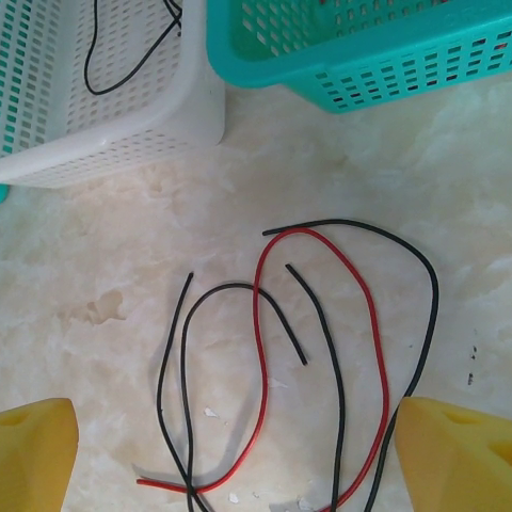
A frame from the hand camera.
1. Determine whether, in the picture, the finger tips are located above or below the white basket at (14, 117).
The finger tips appear below the white basket at (14, 117) in the picture.
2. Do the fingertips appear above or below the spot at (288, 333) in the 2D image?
The fingertips appear below the spot at (288, 333) in the 2D image.
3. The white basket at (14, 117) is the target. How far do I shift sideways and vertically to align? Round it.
21 centimetres to the left and 2 centimetres up in the gripper frame.
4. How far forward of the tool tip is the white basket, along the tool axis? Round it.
Around 34 centimetres forward.
